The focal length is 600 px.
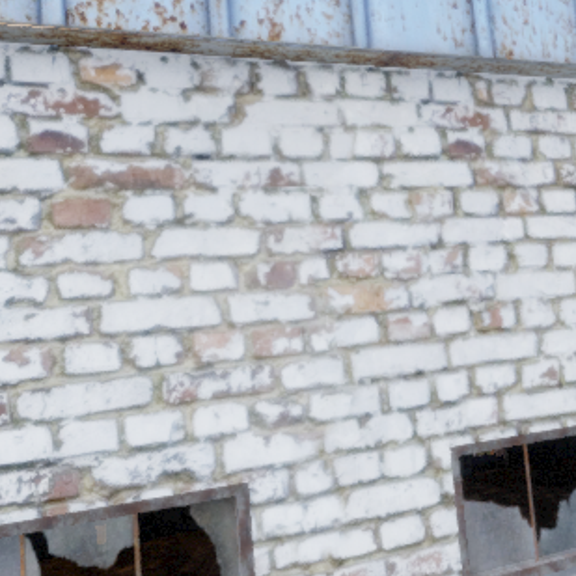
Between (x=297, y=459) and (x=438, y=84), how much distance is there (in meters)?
3.23

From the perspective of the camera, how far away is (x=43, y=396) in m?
4.03

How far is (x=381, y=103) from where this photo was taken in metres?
4.74

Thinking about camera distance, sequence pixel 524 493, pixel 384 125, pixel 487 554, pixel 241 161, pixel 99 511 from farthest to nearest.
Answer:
pixel 524 493, pixel 487 554, pixel 384 125, pixel 241 161, pixel 99 511

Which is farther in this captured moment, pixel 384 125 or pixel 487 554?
pixel 487 554

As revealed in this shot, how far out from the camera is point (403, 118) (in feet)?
15.7

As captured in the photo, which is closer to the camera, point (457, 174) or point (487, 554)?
point (457, 174)

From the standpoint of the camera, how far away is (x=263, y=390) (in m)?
4.36

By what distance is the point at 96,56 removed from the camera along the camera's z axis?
167 inches

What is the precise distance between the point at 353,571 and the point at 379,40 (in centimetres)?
398

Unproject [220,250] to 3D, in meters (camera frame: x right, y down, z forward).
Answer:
(-0.47, -0.28, 4.36)

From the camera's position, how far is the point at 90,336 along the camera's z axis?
13.5 ft

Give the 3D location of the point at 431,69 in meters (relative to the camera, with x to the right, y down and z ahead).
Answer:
(1.22, -1.85, 4.88)

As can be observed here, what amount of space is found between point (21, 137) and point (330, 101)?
2215mm

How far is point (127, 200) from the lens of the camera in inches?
167

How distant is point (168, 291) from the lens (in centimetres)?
425

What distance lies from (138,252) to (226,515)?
414 inches

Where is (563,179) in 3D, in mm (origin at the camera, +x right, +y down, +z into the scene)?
(2490, -978, 5124)

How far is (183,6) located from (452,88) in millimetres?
2269

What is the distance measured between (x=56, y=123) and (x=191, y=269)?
132cm

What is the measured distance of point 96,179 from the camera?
13.8 ft

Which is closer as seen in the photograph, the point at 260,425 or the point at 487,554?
the point at 260,425

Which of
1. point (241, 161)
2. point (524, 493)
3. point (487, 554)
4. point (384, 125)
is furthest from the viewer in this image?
point (524, 493)
